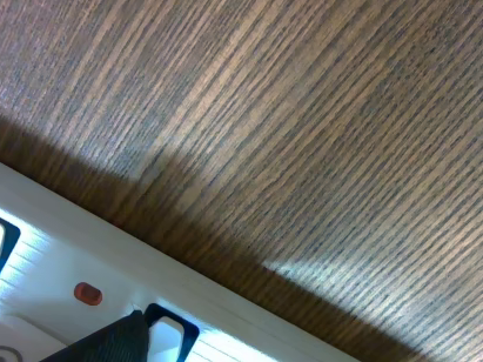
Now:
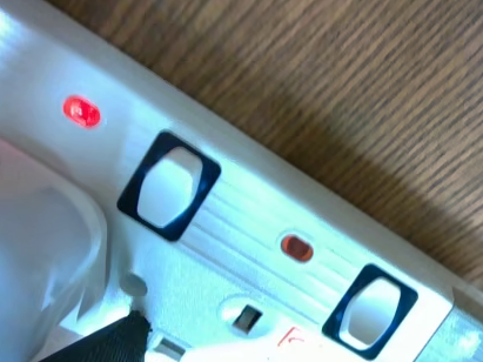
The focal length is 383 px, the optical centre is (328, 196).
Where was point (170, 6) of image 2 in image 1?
[158, 195]
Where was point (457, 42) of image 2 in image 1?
[385, 210]
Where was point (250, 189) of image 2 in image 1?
[224, 346]
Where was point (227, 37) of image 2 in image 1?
[203, 215]
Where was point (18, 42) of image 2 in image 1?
[41, 247]
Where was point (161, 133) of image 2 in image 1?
[149, 306]
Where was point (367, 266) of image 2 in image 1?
out of view
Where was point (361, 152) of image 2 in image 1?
[319, 296]
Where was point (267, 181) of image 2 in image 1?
[237, 338]
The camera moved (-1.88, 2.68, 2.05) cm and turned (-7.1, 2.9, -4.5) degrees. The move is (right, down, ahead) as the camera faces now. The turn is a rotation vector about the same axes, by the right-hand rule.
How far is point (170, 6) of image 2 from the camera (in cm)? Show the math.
Match in image 1: (158, 195)
Lens distortion: small
Without the rotation = (158, 195) rotated by (7.1, -2.9, 4.5) degrees = (135, 132)
Shift in y = 132 - 6 = 126 px
Pixels from centre = 132 - 196 = -64 px
Depth = (focal length * move down - pixels from centre * move ahead) / shift = (383 * 2.68 - (-64) * 2.05) / 126 = (1026.44 - (-131.2)) / 126 = 1157.64 / 126 = 9.2 cm
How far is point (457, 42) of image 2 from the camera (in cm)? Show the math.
Match in image 1: (385, 210)
Lens distortion: small
Without the rotation = (385, 210) rotated by (7.1, -2.9, 4.5) degrees = (366, 166)
Shift in y = 166 - 42 = 124 px
Pixels from centre = 166 - 196 = -30 px
Depth = (focal length * move down - pixels from centre * move ahead) / shift = (383 * 2.68 - (-30) * 2.05) / 124 = (1026.44 - (-61.5)) / 124 = 1087.94 / 124 = 8.8 cm
